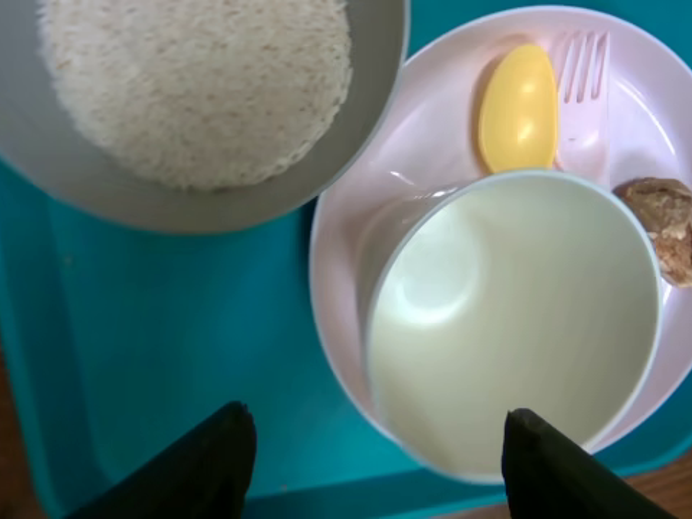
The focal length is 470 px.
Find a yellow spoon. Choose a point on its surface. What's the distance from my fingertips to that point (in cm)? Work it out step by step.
Where the fingertips would meet: pixel (375, 426), depth ≈ 9.5 cm
Yellow spoon: pixel (518, 116), depth ≈ 17.7 cm
Ahead = object depth − fingertip depth = 17.7 − 9.5 = 8.2 cm
Right of the fingertips ≈ 5.3 cm
Down from the fingertips ≈ -8.8 cm
Distance = √(ahead² + right² + down²) = √(8.2² + 5.3² + (-8.8)²) = 13.1 cm
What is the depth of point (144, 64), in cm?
15.0
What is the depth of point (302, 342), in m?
0.19
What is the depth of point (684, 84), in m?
0.18
